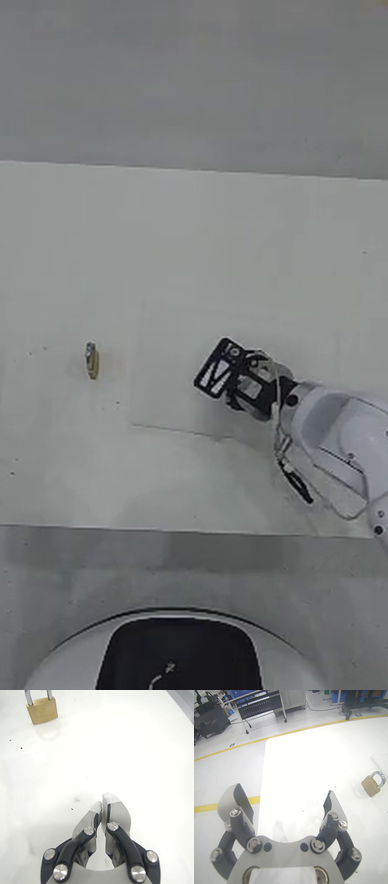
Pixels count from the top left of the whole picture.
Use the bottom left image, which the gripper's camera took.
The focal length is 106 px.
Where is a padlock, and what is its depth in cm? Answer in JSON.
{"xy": [42, 710], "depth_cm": 15.3}
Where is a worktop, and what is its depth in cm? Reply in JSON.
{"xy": [151, 756], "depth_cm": 19.6}
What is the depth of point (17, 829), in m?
0.127
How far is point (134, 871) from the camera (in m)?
0.056
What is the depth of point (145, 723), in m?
0.213
